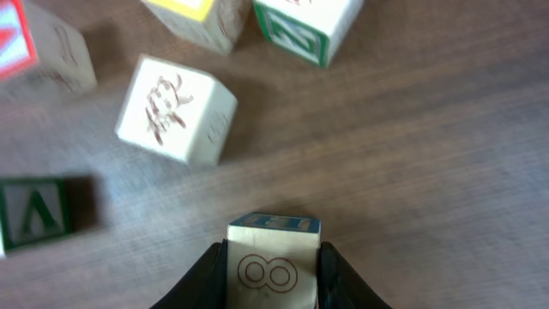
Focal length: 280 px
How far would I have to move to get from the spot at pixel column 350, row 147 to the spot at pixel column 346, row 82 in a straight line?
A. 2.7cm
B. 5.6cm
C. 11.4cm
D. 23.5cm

A.

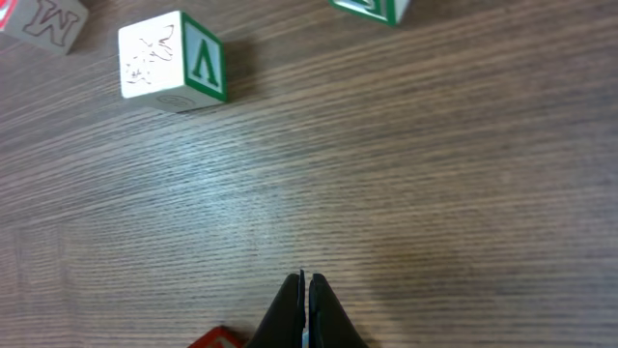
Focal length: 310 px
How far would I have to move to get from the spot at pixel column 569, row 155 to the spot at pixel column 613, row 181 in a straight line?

1.5cm

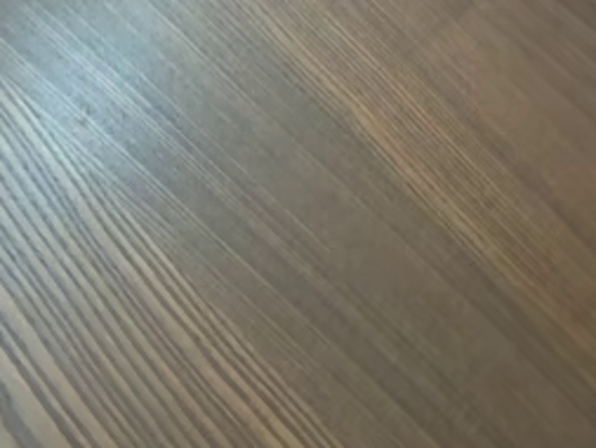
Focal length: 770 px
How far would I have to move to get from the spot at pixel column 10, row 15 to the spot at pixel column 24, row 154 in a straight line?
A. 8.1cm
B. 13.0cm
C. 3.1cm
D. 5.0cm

A.

